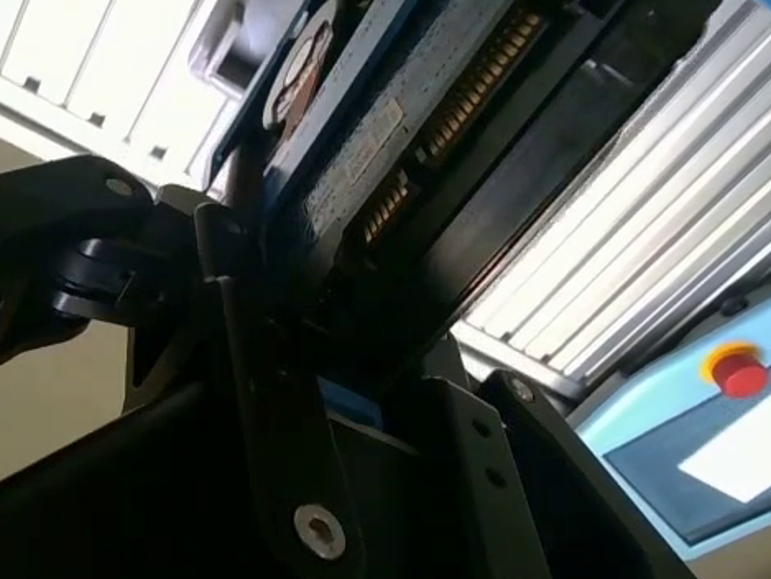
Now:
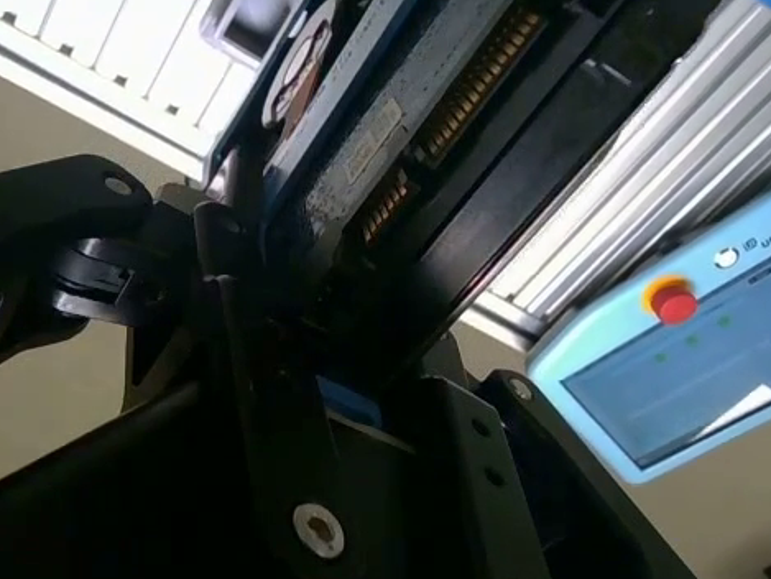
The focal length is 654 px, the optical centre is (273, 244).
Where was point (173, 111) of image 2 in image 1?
[159, 154]
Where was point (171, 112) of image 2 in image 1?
[157, 156]
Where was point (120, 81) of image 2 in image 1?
[97, 120]
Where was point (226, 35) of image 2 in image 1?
[219, 71]
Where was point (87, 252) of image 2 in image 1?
moved
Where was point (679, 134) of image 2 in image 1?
[749, 180]
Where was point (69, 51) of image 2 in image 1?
[36, 86]
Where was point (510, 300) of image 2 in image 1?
[545, 362]
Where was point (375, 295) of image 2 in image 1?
moved
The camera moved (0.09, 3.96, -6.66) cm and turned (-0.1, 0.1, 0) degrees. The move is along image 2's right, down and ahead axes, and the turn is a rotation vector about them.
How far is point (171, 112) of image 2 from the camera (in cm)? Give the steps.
Same point in image 1: (157, 156)
Lens distortion: small
Without the rotation = (157, 156) rotated by (0.1, -0.1, 0) degrees = (156, 155)
Shift in y = 155 − 112 = 43 px
Pixels from centre = 155 − 244 = -89 px
Depth = (focal length × move down − pixels from centre × move ahead) ÷ shift = (654 × 3.96 − (-89) × (-6.66)) ÷ 43 = (2589.84 − 592.74) ÷ 43 = 1997.1 ÷ 43 = 46.4 cm
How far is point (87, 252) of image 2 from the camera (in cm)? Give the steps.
Same point in image 1: it moved, so can't triangulate
Estimated depth ≈ 10.3 cm
